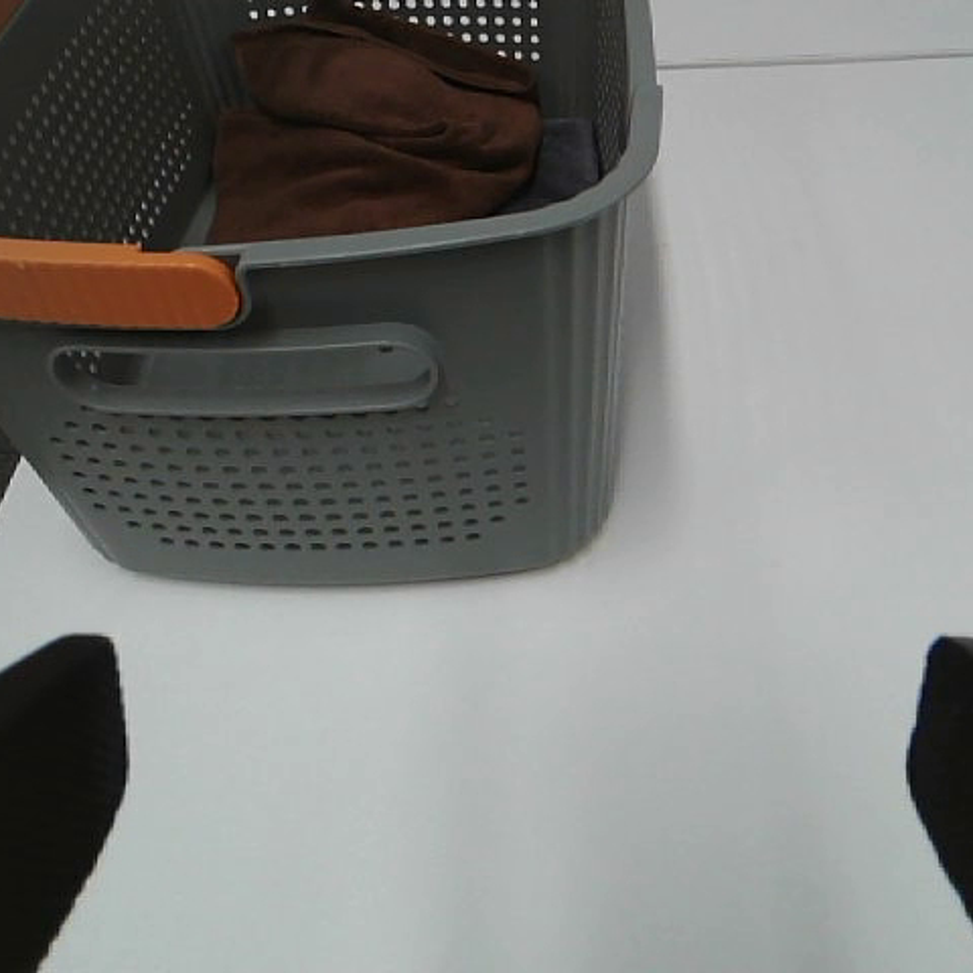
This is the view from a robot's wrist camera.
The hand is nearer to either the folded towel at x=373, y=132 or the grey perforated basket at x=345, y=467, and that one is the grey perforated basket.
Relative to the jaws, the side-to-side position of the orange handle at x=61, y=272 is 4.5 inches to the left.
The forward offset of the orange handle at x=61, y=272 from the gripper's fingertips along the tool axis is 5.9 inches.
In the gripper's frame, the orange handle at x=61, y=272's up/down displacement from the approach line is 0.9 inches up.
